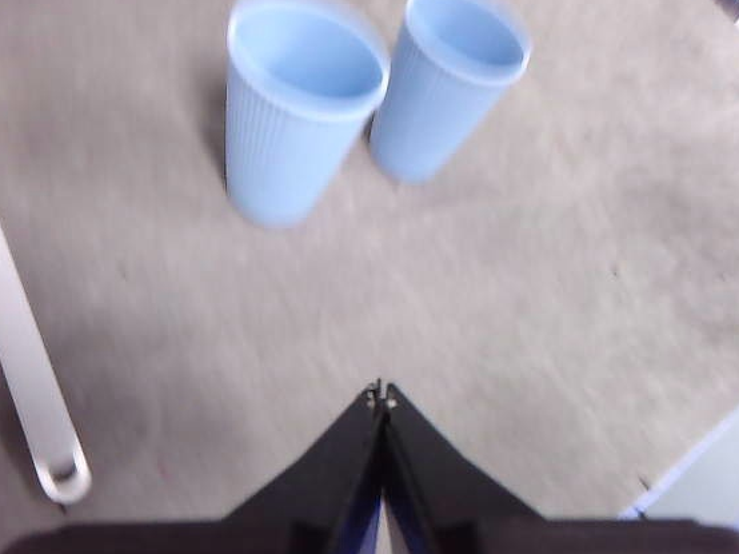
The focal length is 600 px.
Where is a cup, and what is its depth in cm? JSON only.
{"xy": [307, 58], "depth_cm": 34.2}
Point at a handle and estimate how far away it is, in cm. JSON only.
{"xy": [40, 405], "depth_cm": 27.4}
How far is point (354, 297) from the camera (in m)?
0.365
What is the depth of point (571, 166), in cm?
50.7
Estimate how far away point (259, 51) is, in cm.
32.8
